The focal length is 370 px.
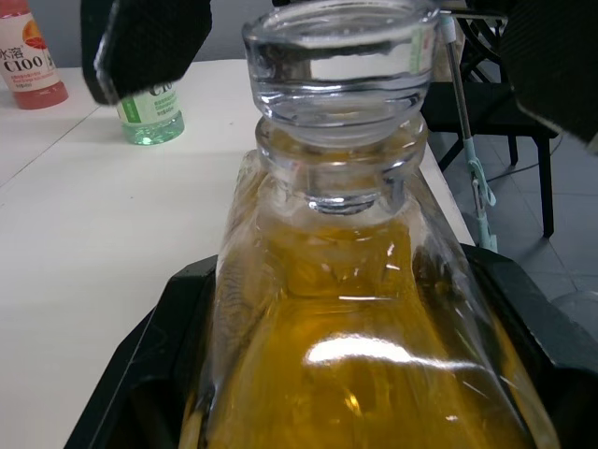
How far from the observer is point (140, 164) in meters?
0.347

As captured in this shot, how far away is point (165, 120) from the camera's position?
0.375 metres

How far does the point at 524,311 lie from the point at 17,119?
571mm

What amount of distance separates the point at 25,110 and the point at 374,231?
56.7 centimetres

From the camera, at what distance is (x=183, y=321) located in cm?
6.5

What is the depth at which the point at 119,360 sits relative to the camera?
0.062 meters

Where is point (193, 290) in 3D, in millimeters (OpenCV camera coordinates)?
(-20, 13, 71)

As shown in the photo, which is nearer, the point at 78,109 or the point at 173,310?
the point at 173,310

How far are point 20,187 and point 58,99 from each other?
0.739 feet

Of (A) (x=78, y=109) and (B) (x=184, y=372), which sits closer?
(B) (x=184, y=372)

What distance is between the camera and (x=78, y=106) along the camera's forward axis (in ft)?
1.580

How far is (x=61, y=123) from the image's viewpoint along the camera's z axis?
17.24 inches

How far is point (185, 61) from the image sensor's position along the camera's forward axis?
0.264 feet

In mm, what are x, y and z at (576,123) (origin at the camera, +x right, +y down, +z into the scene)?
(50, -18, 64)

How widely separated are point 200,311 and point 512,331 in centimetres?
5.5

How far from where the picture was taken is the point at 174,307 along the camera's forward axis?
6.8cm

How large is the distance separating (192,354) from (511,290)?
0.058 m

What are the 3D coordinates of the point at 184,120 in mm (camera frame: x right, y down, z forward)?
(-127, -119, 423)

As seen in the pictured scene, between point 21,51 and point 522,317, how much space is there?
58.7 cm

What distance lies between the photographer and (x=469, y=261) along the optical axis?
75 millimetres
